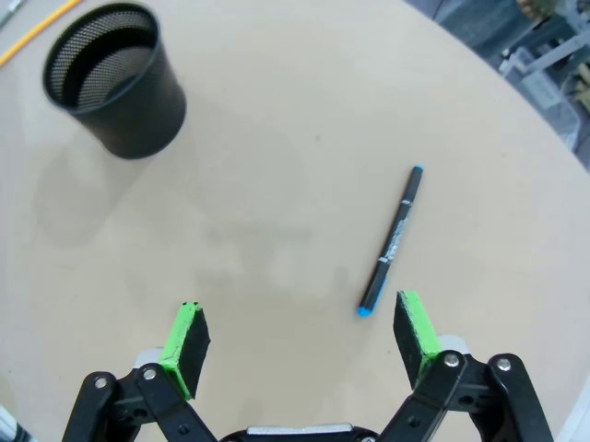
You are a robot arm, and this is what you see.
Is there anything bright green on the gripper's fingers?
Yes, on both fingers.
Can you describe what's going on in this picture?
A robot gripper with two open fingers is held above a pale beige tabletop. A black pen with blue ends lies on the table, and a black mesh holder stands toward the upper left. Part of a yellow stick-like object shows in the top left corner, and some blurry clutter is visible beyond the table's edge at the upper right.
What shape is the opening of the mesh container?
Round.
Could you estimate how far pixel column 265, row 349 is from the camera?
244 millimeters
